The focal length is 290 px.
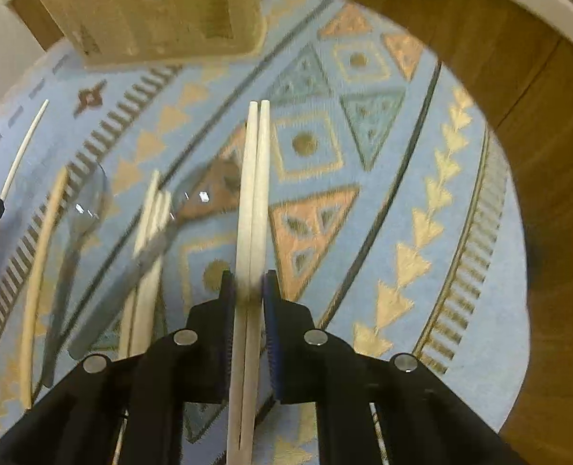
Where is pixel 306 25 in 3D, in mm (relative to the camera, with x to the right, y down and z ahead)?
(26, -195, 228)

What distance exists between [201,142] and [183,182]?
0.108ft

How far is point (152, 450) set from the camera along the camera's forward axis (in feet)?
0.136

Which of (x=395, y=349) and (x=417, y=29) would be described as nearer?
(x=395, y=349)

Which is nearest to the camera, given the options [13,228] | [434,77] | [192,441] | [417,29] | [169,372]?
[169,372]

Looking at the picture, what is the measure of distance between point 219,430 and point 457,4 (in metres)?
0.510

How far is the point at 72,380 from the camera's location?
0.054 metres

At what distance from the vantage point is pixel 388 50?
0.222m

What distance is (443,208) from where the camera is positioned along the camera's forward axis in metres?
0.182

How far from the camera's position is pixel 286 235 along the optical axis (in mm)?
175

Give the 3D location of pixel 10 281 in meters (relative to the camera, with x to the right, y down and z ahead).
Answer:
(-0.223, 0.047, 0.158)

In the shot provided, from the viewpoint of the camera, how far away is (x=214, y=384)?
0.066 m

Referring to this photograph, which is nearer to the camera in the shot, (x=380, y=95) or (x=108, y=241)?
(x=108, y=241)

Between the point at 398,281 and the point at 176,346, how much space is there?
137 millimetres

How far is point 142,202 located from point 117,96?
0.372ft

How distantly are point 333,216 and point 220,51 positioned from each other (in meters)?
0.162

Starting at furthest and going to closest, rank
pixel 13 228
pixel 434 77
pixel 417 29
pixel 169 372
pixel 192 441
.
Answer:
1. pixel 417 29
2. pixel 434 77
3. pixel 13 228
4. pixel 192 441
5. pixel 169 372

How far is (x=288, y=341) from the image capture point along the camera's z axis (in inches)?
3.20

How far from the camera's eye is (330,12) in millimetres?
236

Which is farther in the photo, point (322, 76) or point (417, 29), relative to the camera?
point (417, 29)

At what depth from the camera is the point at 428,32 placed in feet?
1.028

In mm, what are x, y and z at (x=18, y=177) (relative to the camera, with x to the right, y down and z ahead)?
(-247, -47, 182)

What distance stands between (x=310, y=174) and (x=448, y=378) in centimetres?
16.4
